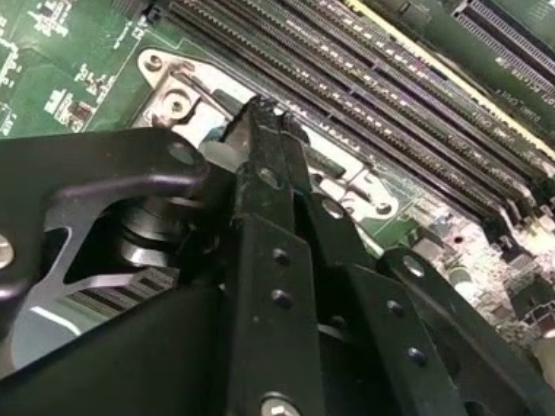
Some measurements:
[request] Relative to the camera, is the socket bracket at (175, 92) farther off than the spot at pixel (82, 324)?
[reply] no
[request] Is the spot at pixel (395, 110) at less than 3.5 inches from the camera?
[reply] no
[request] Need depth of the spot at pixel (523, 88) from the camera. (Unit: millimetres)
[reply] 180 millimetres
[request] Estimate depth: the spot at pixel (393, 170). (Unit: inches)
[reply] 7.8 inches
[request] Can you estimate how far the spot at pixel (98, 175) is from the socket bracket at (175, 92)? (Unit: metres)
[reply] 0.089 metres
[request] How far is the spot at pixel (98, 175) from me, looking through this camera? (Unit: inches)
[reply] 3.6 inches
